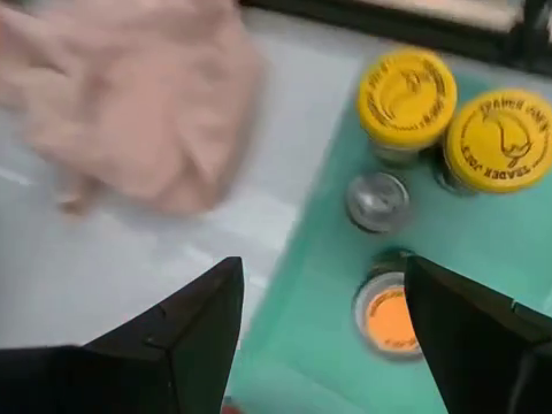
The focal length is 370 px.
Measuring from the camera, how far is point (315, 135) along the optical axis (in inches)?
12.08

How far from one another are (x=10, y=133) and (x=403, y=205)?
1.332ft

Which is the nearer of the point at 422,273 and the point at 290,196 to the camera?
the point at 422,273

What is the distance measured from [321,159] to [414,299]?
0.218 metres

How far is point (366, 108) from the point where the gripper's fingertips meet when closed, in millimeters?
105

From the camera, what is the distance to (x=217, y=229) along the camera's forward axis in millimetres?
334

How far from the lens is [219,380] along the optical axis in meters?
0.082

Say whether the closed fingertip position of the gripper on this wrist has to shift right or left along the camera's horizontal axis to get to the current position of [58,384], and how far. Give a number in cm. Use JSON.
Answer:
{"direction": "left", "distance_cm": 3.7}

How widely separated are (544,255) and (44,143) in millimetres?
410

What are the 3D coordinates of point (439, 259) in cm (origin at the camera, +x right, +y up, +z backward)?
(12.4, -4.0, -27.7)

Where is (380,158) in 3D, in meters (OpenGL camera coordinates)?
(0.080, 0.038, -0.283)

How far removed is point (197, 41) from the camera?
1.065 feet

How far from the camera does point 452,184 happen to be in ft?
0.867

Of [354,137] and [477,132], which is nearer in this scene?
[477,132]

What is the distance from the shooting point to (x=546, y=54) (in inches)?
9.36

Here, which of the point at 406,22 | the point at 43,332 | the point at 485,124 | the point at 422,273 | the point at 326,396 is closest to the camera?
the point at 422,273

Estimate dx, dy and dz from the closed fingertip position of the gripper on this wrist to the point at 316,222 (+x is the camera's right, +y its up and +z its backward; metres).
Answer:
(0.018, 0.006, -0.198)

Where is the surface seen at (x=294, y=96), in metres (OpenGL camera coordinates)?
(0.016, 0.093, -0.312)

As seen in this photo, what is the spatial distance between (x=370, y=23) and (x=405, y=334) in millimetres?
230

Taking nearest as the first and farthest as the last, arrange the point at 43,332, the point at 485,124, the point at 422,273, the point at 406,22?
the point at 422,273
the point at 485,124
the point at 406,22
the point at 43,332

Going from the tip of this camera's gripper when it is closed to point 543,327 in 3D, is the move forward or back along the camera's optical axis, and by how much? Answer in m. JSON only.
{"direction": "back", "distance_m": 0.047}

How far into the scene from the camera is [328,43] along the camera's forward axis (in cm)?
30.3

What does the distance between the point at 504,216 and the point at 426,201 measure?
0.055 m

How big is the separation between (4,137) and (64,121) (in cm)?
13.5

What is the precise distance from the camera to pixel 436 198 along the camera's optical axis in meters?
0.277

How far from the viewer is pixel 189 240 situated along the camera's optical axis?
34.2 centimetres

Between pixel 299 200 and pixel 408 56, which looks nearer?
pixel 408 56
